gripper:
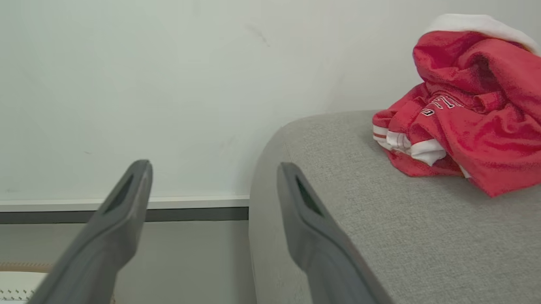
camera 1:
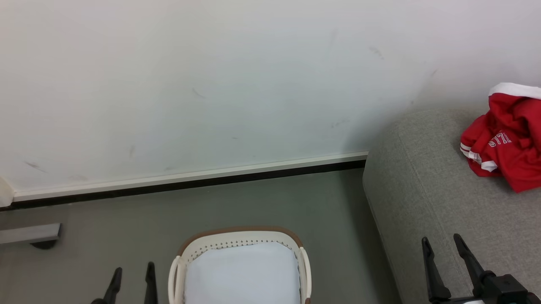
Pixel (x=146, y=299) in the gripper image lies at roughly 57.3cm from the camera.
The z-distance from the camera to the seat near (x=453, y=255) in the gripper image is 26.5cm.
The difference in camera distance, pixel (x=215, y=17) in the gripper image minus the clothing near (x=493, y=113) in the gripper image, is 22.5cm.
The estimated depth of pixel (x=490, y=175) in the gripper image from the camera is 29.0cm.
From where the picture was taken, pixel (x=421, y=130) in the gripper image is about 33.8cm away.
